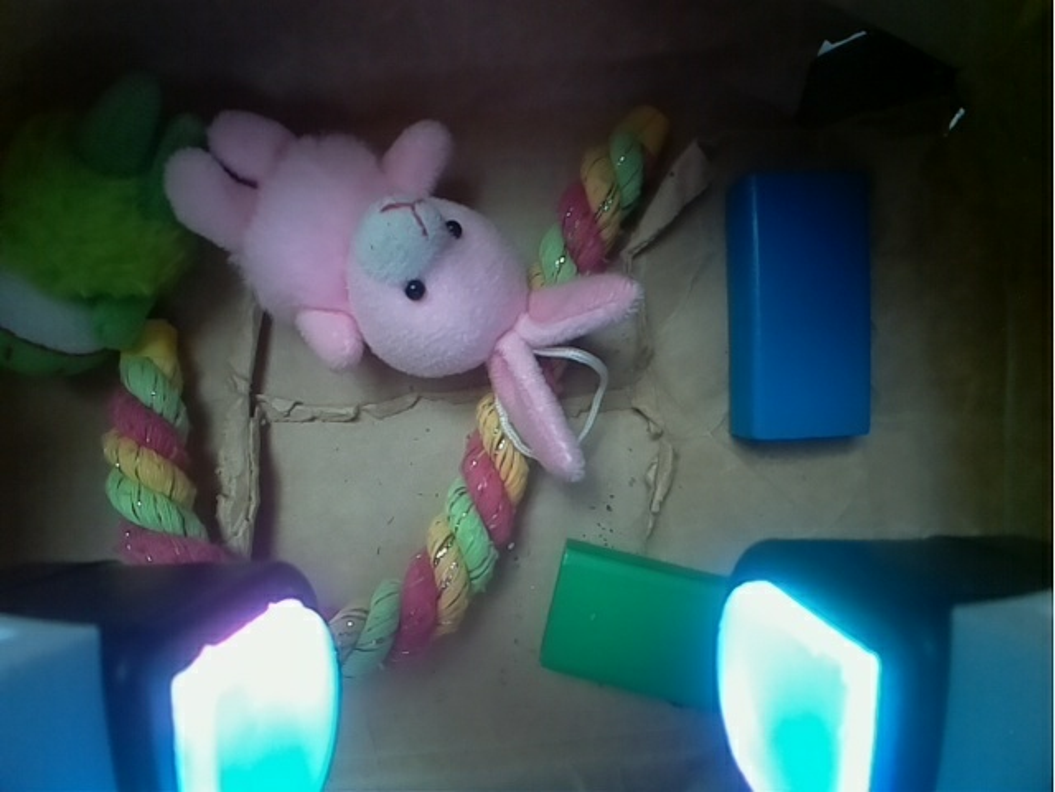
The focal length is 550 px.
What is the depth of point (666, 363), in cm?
15.1
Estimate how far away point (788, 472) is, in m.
0.15
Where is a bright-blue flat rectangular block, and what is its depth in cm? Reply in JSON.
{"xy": [800, 304], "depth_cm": 13.5}
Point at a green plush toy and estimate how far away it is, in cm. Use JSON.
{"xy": [83, 216], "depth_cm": 12.0}
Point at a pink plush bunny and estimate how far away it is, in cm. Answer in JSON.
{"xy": [404, 273], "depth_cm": 11.6}
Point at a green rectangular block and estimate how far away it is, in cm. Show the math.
Location: (635, 624)
Opposite edges: (623, 690), (654, 560)
Size in pixels = sqrt((654 - 623)**2 + (690 - 560)**2) = 134 px
Real size ~ 3.5 cm
Depth = focal length * real size / size in pixels = 550 * 3.5 / 134 = 14.4 cm
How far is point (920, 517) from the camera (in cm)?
14.5
